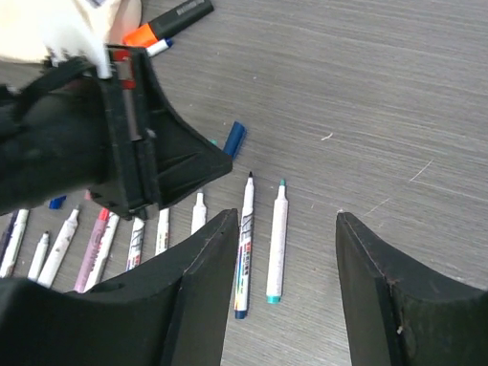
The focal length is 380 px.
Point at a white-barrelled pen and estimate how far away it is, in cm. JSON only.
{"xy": [280, 205], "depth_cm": 35.0}
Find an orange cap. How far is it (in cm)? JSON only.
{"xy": [142, 38], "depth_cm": 41.4}
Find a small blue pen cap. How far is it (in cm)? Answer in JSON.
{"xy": [237, 132], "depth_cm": 37.2}
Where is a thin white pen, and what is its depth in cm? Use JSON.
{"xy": [63, 239], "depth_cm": 38.2}
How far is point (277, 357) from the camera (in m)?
0.326
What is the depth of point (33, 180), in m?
0.179
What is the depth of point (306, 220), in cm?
35.0
